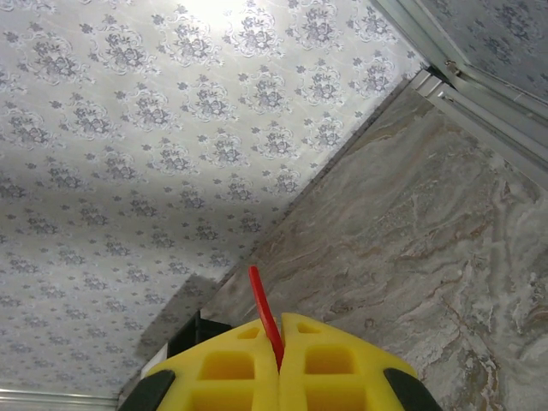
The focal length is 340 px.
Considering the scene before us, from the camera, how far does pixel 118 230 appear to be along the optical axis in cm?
61.7

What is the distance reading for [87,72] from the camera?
1.451ft

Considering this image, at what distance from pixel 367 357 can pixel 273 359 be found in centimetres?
1.9

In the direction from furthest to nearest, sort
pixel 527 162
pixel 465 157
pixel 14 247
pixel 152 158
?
pixel 14 247, pixel 152 158, pixel 465 157, pixel 527 162

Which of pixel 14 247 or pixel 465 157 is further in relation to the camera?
pixel 14 247

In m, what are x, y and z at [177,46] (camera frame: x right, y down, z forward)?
(-0.130, -0.213, 0.444)

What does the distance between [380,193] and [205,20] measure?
1.082ft

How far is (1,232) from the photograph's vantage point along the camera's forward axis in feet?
1.88

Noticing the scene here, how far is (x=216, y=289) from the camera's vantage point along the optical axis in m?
0.78

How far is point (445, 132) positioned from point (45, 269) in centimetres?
73.1

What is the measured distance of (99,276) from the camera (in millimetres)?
681

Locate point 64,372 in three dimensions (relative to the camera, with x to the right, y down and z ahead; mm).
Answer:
(-561, 446, 882)

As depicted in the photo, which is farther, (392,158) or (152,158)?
(152,158)

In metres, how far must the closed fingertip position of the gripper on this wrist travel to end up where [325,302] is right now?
0.40

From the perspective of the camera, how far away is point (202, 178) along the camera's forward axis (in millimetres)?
580

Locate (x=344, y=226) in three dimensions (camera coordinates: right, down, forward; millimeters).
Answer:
(105, 31, 506)

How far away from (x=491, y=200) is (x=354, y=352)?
350 millimetres

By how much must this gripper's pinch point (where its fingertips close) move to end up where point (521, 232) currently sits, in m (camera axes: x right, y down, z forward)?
(0.232, -0.010, 0.220)

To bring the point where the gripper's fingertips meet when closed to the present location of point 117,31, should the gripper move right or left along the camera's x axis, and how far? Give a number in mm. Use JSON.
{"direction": "left", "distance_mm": 201}

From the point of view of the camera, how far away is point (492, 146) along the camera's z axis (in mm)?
369

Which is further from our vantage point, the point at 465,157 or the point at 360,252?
the point at 360,252

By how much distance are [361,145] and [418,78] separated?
132mm

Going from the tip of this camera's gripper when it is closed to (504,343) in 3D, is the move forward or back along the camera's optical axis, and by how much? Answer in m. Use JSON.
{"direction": "forward", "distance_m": 0.198}

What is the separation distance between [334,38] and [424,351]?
1.367 feet

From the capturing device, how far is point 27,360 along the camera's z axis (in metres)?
0.82

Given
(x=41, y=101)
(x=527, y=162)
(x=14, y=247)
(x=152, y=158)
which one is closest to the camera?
(x=527, y=162)

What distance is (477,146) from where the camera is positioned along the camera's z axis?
0.38 m
